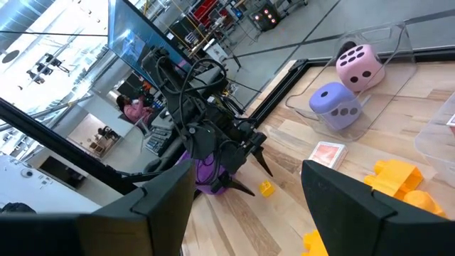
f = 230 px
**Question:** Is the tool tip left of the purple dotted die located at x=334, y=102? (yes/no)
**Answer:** yes

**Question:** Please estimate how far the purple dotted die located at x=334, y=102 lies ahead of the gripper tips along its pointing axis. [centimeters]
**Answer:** 38.0 centimeters

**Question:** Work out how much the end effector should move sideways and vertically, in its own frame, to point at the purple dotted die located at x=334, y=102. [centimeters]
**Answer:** right by 21.3 centimeters; down by 6.3 centimeters

